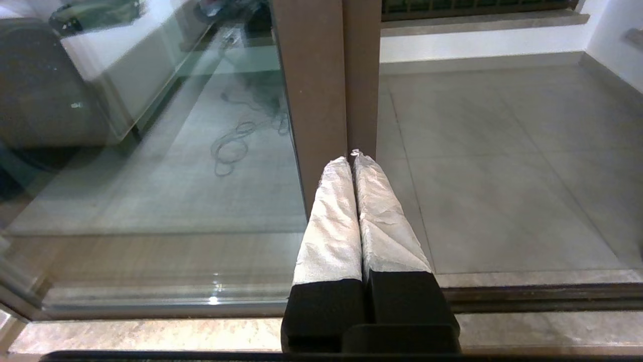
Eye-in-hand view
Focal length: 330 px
| sensor-to-spot at [544, 248] distance | 1.19 m |
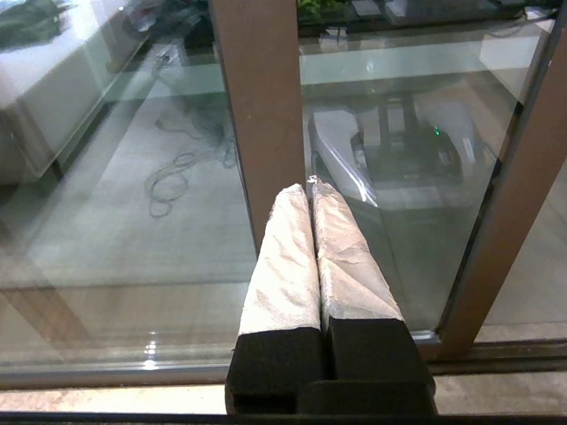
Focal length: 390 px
| sensor-to-spot at [443, 319] distance | 0.93 m |
